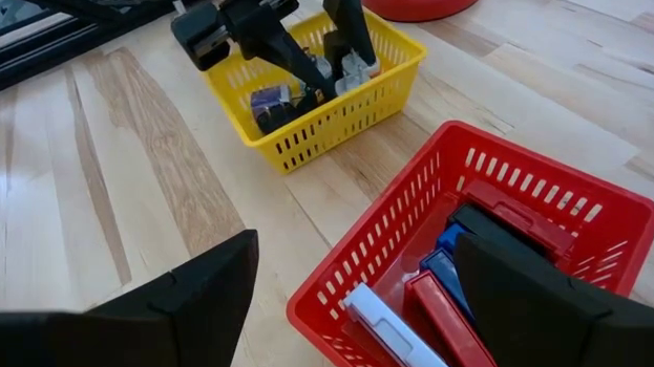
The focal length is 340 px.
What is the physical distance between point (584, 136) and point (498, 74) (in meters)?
0.091

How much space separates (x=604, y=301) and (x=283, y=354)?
17.9 cm

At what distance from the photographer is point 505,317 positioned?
8.2cm

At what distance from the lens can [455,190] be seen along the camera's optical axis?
0.239 metres

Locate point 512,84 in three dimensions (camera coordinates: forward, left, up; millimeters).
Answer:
(300, -163, 87)

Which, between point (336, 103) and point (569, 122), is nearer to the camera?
point (336, 103)

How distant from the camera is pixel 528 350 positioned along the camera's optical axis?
7.4cm

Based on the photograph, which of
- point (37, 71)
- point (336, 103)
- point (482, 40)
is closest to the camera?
point (336, 103)

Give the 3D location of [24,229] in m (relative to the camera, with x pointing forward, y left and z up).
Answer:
(0.294, 0.265, -0.040)

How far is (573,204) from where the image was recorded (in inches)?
7.32

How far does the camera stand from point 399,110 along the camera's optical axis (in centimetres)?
30.1

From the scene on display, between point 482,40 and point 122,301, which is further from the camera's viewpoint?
point 482,40

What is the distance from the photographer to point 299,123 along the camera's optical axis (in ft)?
0.784

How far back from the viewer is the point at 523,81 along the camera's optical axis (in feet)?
0.985

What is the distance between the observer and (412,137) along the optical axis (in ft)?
0.930

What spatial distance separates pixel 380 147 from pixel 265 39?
121mm

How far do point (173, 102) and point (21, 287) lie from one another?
0.211 metres

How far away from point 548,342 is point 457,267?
0.038m

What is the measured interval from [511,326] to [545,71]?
0.300 metres

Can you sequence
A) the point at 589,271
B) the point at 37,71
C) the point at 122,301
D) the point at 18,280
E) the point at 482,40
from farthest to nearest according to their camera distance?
the point at 37,71, the point at 482,40, the point at 18,280, the point at 589,271, the point at 122,301

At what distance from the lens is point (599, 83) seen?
28.4 cm

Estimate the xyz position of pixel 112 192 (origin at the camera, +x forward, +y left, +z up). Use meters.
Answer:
(0.303, 0.192, -0.008)

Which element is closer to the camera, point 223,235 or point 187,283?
point 187,283
